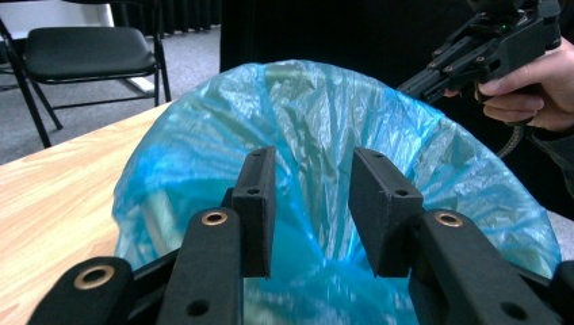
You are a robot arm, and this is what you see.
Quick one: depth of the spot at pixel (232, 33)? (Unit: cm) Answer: Approximately 153.7 centimetres.
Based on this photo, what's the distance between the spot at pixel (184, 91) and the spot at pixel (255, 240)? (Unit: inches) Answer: 73.3 inches
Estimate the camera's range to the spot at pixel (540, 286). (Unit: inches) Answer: The camera is 2.4 inches from the spot at pixel (540, 286).
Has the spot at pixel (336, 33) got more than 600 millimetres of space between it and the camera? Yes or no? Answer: yes
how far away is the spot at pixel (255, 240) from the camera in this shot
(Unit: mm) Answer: Roughly 78 millimetres from the viewpoint.
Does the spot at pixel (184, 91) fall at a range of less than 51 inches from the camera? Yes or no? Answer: no
